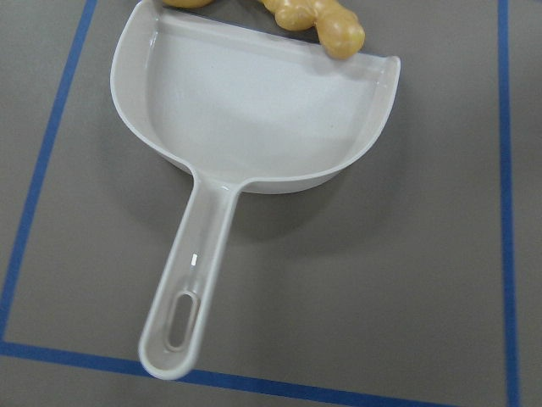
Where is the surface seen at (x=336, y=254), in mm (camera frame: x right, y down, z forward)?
(54, 40, 324)

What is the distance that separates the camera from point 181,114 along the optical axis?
1.140ft

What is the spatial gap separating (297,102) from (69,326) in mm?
264

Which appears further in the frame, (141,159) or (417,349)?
(141,159)

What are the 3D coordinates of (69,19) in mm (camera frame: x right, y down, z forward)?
(-190, -174, 367)

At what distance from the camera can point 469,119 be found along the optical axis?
355 millimetres

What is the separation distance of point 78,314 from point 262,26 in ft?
0.98

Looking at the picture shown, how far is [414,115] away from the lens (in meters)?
0.35

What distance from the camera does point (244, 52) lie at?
363mm

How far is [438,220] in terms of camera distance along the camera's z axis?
0.33 m

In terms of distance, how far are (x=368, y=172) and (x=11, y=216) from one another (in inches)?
11.87

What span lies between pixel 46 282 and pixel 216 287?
0.443 ft

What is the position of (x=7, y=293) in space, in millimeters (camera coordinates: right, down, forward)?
(-209, 69, 310)

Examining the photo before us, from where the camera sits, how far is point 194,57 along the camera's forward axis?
36.1cm

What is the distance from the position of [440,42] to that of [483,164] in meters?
0.12

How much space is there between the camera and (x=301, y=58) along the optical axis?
363 millimetres

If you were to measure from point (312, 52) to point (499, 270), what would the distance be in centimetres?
24.8

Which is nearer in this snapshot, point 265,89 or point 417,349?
point 417,349

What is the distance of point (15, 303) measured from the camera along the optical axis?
12.14 inches

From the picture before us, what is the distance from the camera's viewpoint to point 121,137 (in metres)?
0.34

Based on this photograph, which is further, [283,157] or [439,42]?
[439,42]

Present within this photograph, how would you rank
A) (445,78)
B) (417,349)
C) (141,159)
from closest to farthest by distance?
(417,349)
(141,159)
(445,78)

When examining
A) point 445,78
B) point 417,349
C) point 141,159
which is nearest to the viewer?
point 417,349
